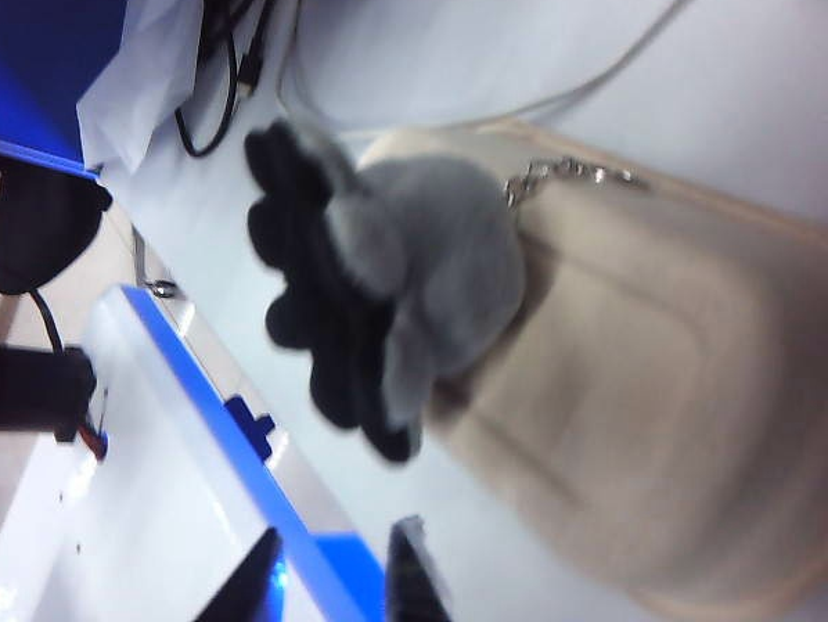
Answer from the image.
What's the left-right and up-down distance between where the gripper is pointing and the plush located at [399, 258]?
9 mm right; 23 mm up
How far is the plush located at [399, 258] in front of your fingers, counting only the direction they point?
45 mm
